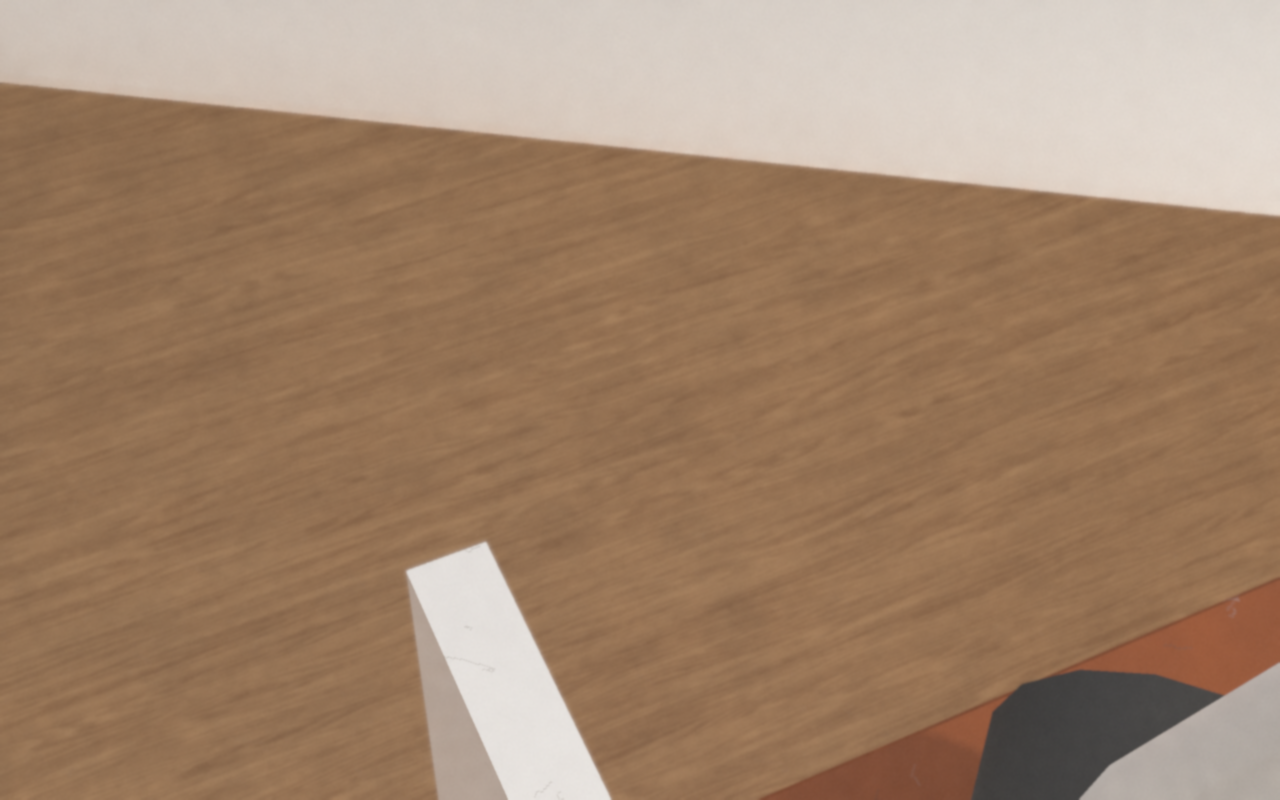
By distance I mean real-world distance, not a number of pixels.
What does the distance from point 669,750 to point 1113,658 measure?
798 millimetres

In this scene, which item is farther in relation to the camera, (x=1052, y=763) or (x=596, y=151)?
(x=596, y=151)

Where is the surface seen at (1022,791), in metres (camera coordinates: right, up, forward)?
(0.097, -0.100, 0.443)

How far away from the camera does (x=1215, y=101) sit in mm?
218

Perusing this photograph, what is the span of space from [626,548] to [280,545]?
29.6cm

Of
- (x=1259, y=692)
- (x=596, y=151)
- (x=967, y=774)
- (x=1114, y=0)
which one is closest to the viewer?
(x=1114, y=0)

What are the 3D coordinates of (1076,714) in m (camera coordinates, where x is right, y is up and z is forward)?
(0.112, -0.081, 0.447)

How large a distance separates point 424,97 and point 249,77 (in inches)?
1.27

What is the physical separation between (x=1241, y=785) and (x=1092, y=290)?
1.39 m

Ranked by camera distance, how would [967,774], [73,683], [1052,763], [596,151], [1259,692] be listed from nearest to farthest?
[1259,692] → [1052,763] → [967,774] → [73,683] → [596,151]

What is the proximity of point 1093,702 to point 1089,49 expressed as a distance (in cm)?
26.5

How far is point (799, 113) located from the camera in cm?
24.5

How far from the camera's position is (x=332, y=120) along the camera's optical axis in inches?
71.46

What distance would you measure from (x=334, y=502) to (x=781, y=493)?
39.1 cm

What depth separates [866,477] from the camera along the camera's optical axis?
1.55 metres

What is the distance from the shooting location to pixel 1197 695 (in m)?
0.44

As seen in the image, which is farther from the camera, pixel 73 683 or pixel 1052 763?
pixel 73 683

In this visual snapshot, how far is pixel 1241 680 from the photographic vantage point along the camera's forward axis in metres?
0.61

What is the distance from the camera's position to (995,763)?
1.517 ft

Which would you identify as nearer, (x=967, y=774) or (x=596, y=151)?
(x=967, y=774)

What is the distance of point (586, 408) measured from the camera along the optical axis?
1.59 meters

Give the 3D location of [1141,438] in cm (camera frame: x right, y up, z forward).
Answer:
(45.7, -3.5, 158.8)

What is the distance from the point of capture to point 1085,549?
1.51m
